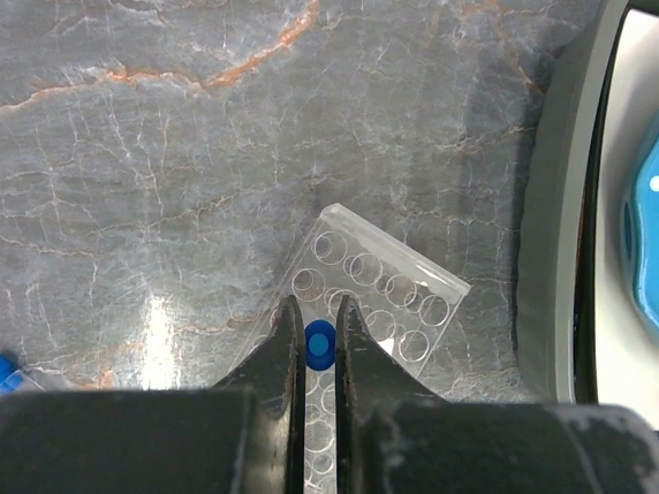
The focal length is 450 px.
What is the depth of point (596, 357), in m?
0.222
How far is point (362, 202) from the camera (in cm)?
23.7
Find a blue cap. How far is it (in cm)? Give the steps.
Pixel: (319, 332)
Endpoints: (320, 320), (320, 370)
Size in the image = 370 - 320 = 50 px
Physical size ≈ 1.4 cm
Distance = focal length * physical size / size in the image = 450 * 1.4 / 50 = 12.6 cm
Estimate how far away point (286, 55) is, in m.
0.228
